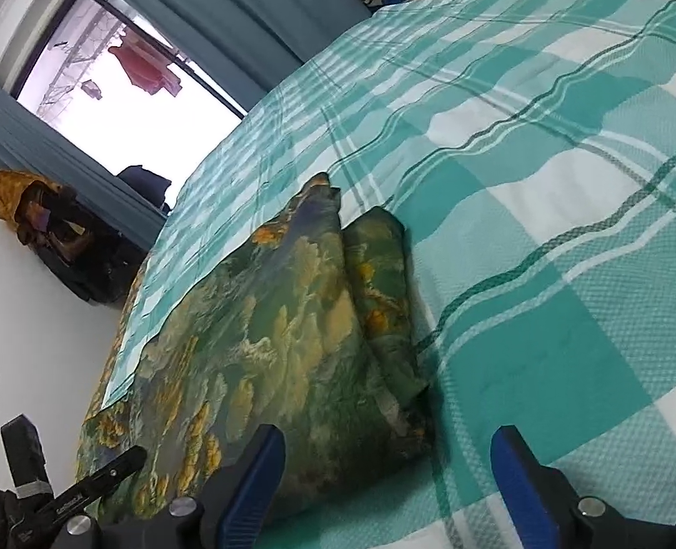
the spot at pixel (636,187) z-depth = 0.139 m
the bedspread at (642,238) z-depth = 0.123 m
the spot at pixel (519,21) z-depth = 0.366 m
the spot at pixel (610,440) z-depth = 0.091 m
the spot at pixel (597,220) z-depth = 0.145 m
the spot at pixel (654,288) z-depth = 0.109 m
